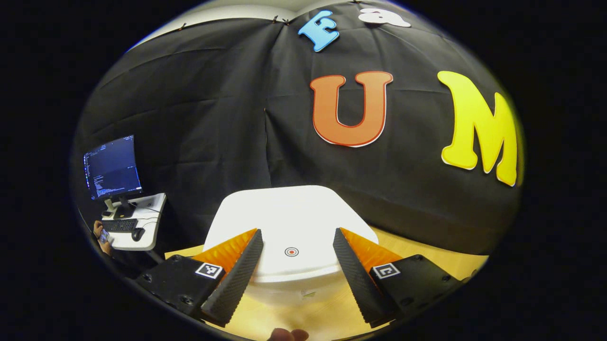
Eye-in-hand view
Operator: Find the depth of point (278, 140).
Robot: 68.0 cm.
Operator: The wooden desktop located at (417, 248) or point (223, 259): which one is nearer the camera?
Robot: Point (223, 259).
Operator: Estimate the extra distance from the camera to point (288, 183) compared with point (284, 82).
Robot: 17.5 cm.
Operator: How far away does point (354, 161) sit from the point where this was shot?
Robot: 45.4 cm.
